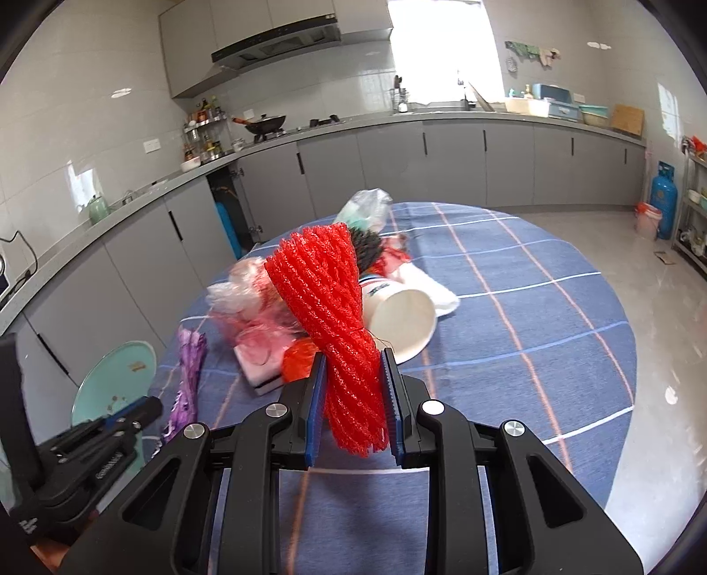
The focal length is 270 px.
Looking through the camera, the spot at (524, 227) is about 37.4 centimetres away.
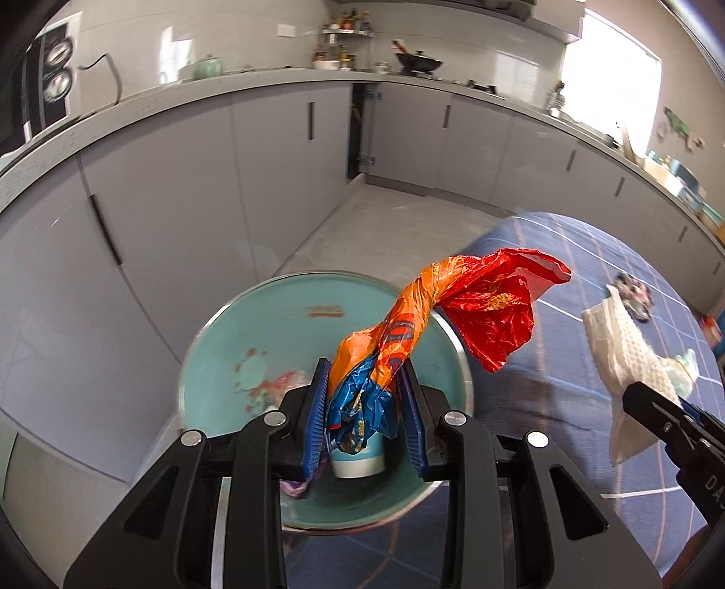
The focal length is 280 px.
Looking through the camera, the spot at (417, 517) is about 15.8 centimetres away.
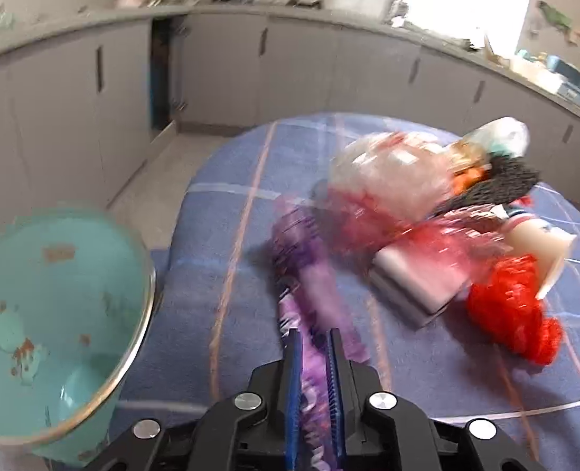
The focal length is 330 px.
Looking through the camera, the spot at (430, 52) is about 144.3 centimetres away.
